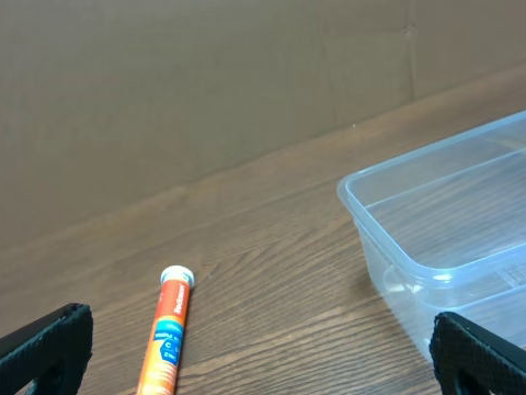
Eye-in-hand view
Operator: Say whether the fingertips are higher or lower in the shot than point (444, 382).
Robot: higher
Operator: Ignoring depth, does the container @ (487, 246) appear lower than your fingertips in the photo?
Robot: no
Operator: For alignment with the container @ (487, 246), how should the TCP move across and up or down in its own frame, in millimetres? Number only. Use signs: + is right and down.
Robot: (199, 102)
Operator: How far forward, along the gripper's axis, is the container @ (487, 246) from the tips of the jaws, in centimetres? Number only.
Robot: 19.1
